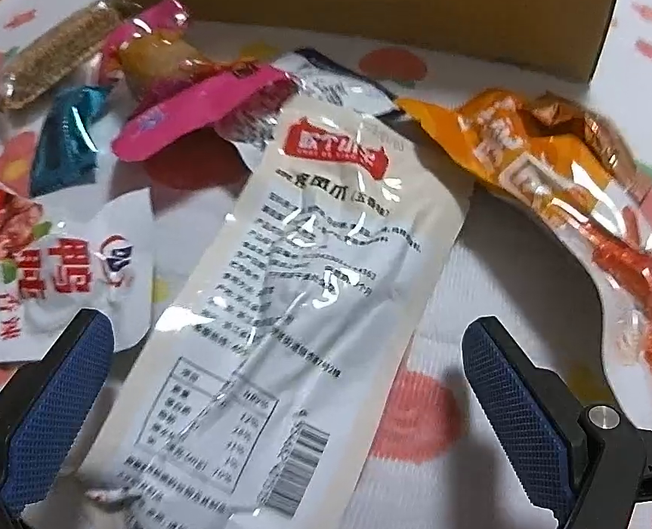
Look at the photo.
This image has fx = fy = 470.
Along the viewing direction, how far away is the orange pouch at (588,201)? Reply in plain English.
From the lens, the orange pouch at (588,201) is about 14.3 centimetres away.
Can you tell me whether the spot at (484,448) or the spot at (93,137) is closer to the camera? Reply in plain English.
Weighing the spot at (484,448) against the spot at (93,137) for camera distance, the nearer is the spot at (484,448).
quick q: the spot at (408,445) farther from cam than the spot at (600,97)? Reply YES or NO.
NO
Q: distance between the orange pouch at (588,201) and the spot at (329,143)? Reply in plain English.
The distance separating the orange pouch at (588,201) and the spot at (329,143) is roughly 9.5 centimetres.
